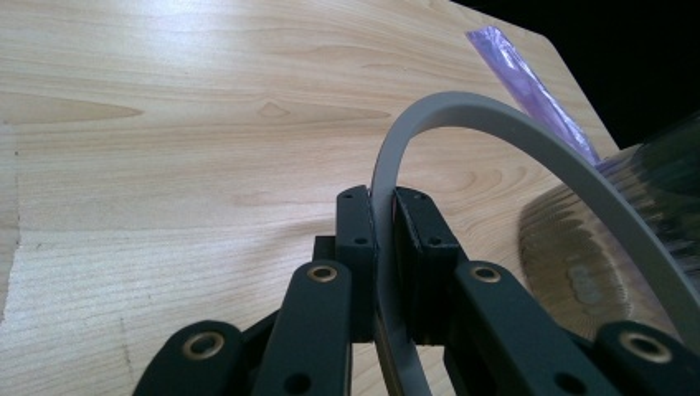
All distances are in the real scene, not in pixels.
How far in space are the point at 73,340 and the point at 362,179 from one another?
168mm

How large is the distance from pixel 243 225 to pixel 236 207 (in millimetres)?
10

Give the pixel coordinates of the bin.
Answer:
[611,240]

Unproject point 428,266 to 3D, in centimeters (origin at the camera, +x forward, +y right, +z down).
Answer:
(7.7, 1.7, 1.5)

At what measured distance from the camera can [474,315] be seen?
0.063 m

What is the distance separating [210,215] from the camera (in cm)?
17.4

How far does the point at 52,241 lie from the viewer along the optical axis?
0.137 metres

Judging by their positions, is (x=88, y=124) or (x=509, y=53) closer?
(x=88, y=124)

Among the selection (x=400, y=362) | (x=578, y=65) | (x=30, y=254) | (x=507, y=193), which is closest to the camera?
(x=400, y=362)

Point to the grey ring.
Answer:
(504, 157)

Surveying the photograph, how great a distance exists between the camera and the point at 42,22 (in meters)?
0.172

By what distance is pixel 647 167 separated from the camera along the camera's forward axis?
0.791ft

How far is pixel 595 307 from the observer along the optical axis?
0.247 metres

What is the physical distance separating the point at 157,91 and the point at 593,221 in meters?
0.295

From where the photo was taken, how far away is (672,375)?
0.163ft

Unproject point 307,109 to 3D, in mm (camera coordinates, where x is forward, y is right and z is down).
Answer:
(241, -28, -59)

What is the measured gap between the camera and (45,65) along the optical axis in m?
0.164

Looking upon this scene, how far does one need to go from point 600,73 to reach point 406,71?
3.975 feet

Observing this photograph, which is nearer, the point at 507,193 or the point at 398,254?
the point at 398,254
